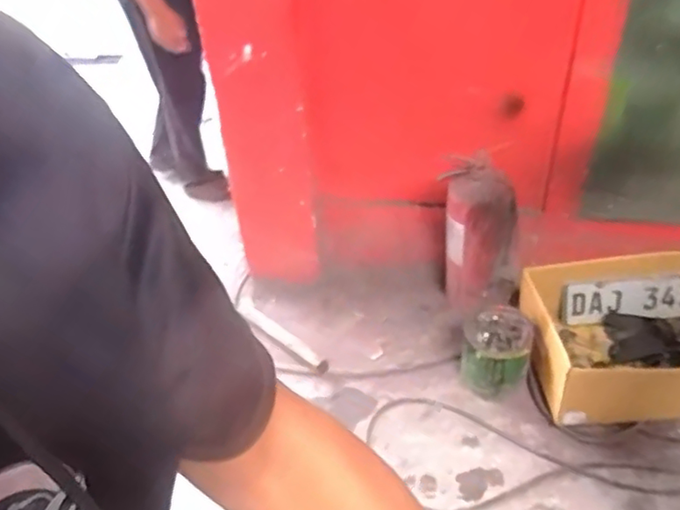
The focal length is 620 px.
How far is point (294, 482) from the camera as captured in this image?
14.23 inches

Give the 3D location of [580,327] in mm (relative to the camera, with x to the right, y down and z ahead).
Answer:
(608, 183, 1571)

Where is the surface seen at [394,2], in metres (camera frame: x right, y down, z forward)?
(0.121, -0.557, 1.366)

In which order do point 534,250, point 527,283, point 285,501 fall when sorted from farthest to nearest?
point 534,250 → point 527,283 → point 285,501

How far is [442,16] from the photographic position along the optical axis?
4.578 ft

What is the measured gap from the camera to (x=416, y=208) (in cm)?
166.4

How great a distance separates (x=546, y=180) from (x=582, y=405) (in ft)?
1.781

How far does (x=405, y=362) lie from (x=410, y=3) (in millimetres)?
860

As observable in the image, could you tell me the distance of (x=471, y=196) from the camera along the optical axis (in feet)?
4.734

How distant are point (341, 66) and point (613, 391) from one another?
943mm

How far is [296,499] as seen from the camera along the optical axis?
0.360m

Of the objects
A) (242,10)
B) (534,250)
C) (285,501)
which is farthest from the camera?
(534,250)

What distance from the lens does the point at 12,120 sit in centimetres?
22.2

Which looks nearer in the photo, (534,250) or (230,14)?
(230,14)

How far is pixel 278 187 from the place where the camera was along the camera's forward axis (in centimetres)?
159.0

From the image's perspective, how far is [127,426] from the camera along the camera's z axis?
263 millimetres

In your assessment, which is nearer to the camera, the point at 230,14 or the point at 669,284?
the point at 230,14

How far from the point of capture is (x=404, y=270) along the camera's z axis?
1.714m

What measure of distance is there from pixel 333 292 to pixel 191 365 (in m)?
1.421

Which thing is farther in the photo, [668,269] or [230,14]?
[668,269]

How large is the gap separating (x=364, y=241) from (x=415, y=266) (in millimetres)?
166

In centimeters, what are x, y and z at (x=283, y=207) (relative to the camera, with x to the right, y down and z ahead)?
(-14.8, -12.5, 162.8)

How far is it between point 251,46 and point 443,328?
0.852m
